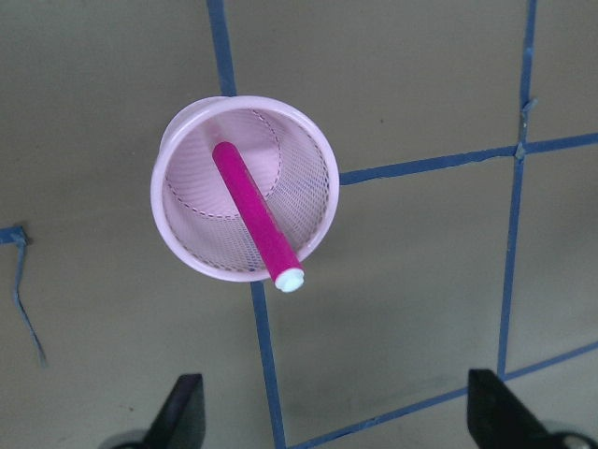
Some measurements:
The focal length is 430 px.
Operator: camera to the pen distance pls
Reply in plain English. Write "n/a" for anything that's not in the picture.
Robot: It's roughly 0.223 metres from the lens.
Operator: Please tell me the depth of point column 263, row 371 as seen from the camera. Reply in plain English.
Robot: It's 0.360 metres away.
Operator: Along the viewing direction, how far away is point column 436, row 146? Reply in plain English.
Robot: Approximately 0.345 metres.
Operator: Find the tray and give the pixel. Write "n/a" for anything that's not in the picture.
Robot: n/a
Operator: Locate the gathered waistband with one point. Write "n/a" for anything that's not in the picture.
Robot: n/a
